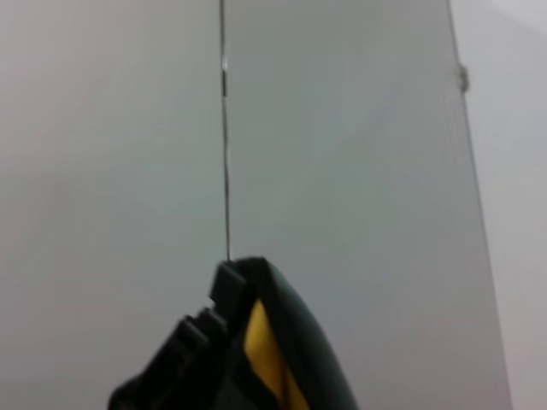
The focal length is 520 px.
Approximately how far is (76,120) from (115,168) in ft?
0.245

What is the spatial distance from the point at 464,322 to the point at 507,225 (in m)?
0.150

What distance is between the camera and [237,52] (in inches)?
27.64

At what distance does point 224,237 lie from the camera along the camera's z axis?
25.15 inches

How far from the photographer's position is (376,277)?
2.346 ft

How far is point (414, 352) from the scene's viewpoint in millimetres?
693

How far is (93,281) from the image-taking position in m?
0.585

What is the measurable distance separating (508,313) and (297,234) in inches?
12.32

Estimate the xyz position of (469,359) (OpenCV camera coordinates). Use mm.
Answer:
(256, 206, 702)

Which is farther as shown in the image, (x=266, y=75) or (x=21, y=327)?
(x=266, y=75)

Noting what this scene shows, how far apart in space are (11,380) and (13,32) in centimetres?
40.0

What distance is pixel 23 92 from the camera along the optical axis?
61.5 centimetres

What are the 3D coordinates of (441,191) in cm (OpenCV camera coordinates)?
(23.9, -2.2, 76.7)

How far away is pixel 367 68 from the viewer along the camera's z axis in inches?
29.76

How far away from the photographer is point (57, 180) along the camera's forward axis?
0.602 meters

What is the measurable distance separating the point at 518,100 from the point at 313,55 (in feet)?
0.970

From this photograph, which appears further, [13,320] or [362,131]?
[362,131]

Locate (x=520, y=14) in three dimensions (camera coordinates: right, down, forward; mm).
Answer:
(334, -267, 724)

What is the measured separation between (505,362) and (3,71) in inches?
29.04

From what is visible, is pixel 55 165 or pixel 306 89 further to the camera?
pixel 306 89

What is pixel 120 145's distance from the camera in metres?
0.628
